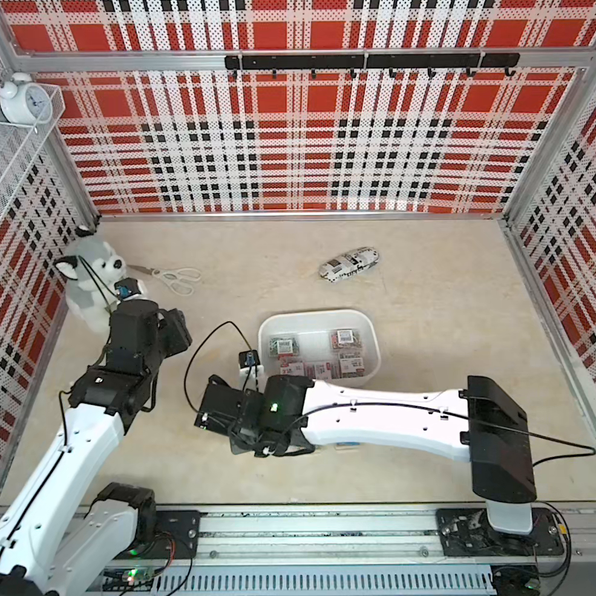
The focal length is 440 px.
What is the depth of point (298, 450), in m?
0.530
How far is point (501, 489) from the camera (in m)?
0.448
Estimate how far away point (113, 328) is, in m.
0.596
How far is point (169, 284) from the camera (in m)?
1.088
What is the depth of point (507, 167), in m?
1.163
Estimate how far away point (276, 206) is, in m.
1.284
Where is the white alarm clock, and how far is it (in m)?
(20, 100), 0.810 m
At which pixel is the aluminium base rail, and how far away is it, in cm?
(264, 532), 76.0 cm
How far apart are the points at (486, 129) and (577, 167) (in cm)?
21.7
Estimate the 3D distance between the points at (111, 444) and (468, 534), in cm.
60.6
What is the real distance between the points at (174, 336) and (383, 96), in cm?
70.3
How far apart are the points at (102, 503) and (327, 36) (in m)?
0.912
